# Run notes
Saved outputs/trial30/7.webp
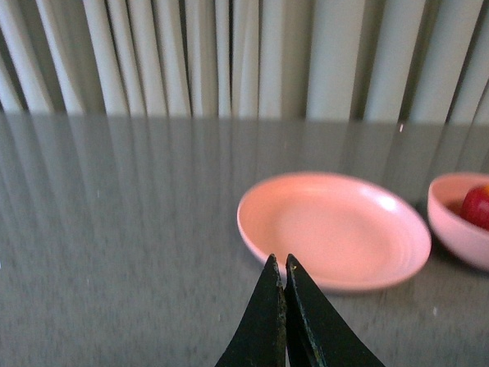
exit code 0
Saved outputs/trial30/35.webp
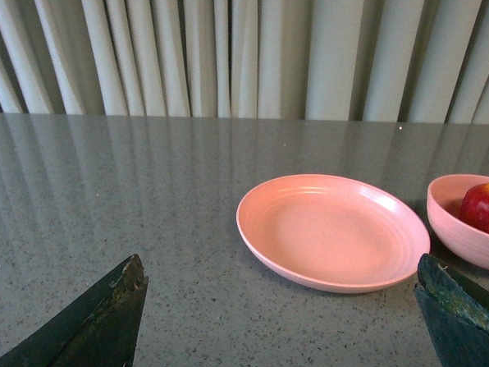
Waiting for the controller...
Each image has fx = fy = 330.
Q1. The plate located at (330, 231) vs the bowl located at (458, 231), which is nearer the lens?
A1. the bowl

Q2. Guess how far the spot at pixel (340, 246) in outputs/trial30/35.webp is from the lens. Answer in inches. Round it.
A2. approximately 13 inches

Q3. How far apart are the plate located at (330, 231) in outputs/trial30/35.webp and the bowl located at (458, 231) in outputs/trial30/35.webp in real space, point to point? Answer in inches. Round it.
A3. approximately 5 inches

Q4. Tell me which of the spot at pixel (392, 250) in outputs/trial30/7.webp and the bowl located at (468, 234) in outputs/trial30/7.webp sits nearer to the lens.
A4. the bowl located at (468, 234) in outputs/trial30/7.webp

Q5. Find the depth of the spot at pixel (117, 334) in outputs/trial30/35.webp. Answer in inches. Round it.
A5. approximately 3 inches

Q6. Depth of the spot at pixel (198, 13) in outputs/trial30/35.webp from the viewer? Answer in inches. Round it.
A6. approximately 24 inches

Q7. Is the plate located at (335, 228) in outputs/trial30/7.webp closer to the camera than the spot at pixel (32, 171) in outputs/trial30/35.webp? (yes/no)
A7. yes

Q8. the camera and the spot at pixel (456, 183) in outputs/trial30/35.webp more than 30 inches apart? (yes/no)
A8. no

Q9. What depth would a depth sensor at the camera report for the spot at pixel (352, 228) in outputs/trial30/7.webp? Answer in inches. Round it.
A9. approximately 14 inches

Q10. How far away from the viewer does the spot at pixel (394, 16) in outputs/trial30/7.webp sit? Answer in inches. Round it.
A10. approximately 25 inches

